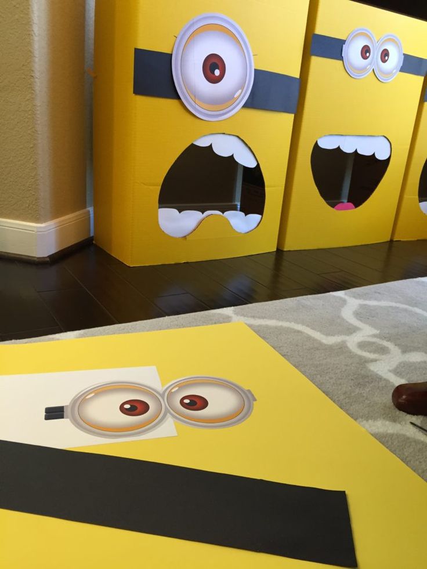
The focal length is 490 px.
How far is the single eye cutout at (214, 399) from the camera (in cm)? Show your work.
Opposite edges: (163, 395), (252, 409)
Real size ≈ 12.0 cm
Size in the image = √((252 − 163)² + (409 − 395)²) = 90 px
Distance from the camera = focal length × real size ÷ size in the image = 490 × 12.0 ÷ 90 = 65.3 cm
